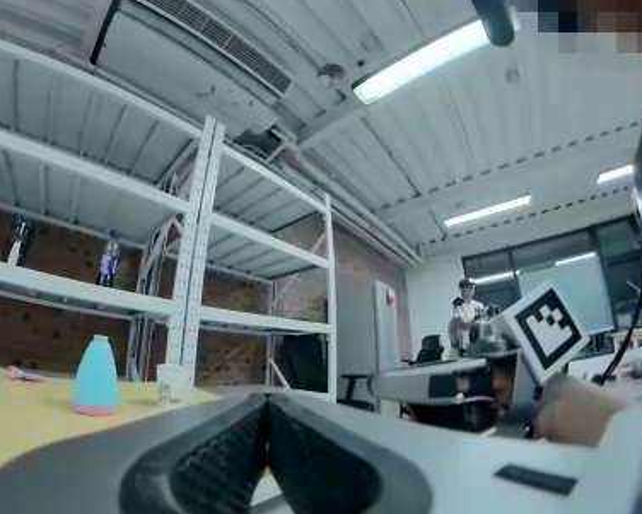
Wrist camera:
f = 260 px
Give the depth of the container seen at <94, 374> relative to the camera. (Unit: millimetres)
approx. 311 millimetres
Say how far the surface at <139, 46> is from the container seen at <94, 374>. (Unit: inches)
approx. 73.4 inches
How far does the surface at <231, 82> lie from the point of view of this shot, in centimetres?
approx. 150.6 centimetres
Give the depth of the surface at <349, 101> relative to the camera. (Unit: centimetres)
approx. 207.8 centimetres
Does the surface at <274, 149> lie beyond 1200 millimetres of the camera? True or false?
true
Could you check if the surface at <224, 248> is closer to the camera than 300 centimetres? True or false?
true
